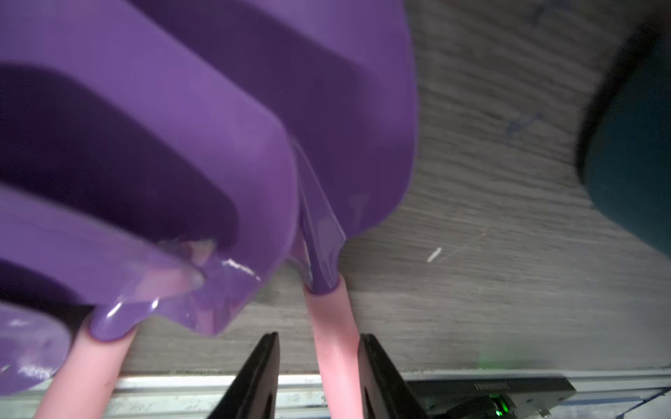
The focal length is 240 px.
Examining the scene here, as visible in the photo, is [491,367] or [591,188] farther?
[491,367]

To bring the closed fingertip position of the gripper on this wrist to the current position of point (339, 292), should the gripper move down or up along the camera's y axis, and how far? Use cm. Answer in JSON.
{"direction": "up", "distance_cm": 2.1}

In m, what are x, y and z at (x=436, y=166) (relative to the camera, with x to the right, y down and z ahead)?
(0.038, -0.014, 0.078)

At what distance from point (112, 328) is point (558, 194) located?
0.173 metres

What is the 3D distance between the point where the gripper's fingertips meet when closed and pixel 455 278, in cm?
6.8

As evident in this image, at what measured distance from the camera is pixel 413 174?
78 mm

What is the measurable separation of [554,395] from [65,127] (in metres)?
0.315

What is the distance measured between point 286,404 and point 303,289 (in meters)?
0.116

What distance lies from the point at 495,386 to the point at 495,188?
18.0 cm

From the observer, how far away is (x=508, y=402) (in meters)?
0.175

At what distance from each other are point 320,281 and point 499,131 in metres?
0.075

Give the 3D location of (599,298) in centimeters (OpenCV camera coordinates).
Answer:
(17.0, 5.0, 14.4)

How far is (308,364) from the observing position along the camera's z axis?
137mm

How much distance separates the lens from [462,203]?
8.8 cm

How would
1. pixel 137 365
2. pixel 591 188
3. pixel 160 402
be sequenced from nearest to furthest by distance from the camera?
pixel 591 188
pixel 137 365
pixel 160 402

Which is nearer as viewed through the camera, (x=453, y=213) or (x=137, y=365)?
(x=453, y=213)

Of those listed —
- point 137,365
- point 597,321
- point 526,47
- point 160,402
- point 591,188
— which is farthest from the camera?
point 597,321

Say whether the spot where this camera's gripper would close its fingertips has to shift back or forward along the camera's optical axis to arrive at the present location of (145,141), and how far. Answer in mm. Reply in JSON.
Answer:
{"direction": "back", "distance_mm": 40}

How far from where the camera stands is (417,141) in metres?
0.071

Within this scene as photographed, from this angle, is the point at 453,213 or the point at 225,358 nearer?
the point at 453,213

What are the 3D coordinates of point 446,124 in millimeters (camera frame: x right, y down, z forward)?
(37, -24, 70)

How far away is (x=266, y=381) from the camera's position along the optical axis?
8.2 cm

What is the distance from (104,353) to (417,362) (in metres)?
0.165

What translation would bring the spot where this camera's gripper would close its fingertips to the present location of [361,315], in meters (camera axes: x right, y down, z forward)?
(0.019, -0.002, 0.022)

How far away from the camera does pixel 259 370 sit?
77 mm

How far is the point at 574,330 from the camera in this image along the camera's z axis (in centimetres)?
16.4
